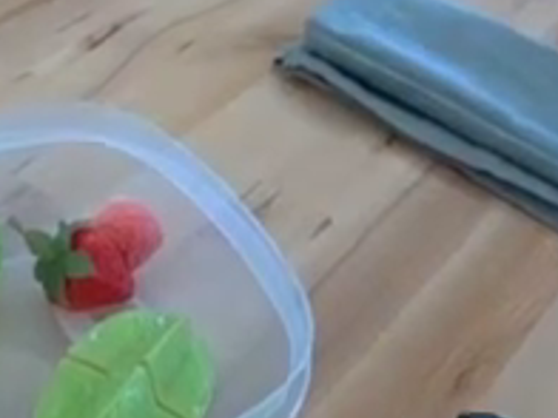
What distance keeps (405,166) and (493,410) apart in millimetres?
140

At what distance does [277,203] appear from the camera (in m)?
0.429

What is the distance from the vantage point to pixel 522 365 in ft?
1.280

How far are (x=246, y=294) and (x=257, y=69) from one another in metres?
0.165

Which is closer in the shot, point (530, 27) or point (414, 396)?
point (414, 396)

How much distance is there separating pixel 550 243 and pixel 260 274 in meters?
0.169

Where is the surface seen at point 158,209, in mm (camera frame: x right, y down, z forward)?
(-50, 0, 377)

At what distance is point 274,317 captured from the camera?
12.90 inches

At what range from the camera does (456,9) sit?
546mm

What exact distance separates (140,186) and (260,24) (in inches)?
7.49

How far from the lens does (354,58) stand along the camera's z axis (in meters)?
0.487

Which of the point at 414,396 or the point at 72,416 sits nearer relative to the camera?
the point at 72,416

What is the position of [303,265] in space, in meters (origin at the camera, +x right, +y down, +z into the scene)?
(0.008, 0.025, 0.405)

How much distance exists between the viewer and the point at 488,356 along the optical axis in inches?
15.35

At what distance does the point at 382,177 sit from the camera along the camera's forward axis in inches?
18.03

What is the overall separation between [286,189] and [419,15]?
0.150 metres

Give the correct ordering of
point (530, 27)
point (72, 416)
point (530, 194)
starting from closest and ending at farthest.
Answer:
point (72, 416)
point (530, 194)
point (530, 27)

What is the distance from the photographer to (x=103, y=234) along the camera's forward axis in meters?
0.354

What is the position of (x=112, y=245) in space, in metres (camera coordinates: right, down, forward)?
(-0.065, 0.014, 0.353)

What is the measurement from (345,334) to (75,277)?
0.113 m

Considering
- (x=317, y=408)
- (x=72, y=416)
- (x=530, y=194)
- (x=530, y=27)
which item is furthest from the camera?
(x=530, y=27)

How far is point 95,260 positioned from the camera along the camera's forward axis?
13.54 inches

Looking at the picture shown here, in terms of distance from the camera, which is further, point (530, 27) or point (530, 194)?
point (530, 27)
